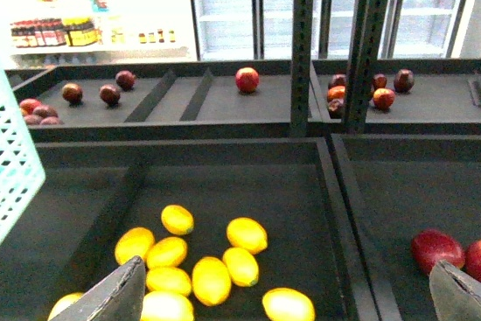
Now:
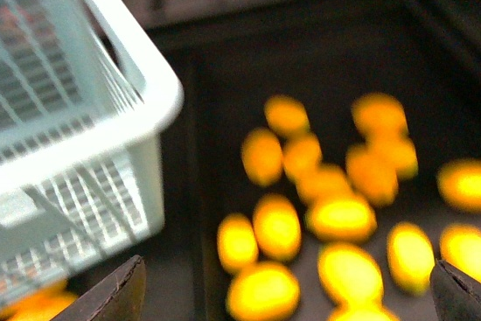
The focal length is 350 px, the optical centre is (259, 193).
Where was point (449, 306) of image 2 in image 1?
on the gripper
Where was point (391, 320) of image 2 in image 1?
out of view
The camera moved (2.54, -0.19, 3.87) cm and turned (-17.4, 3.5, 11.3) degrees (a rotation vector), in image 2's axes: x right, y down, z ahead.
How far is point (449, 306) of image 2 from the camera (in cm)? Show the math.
In image 1: it moves with the camera, so can't triangulate
Depth by eye ≈ 9.2 cm
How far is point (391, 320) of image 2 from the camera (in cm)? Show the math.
In image 1: out of view, so can't triangulate
Depth by eye ≈ 39.0 cm
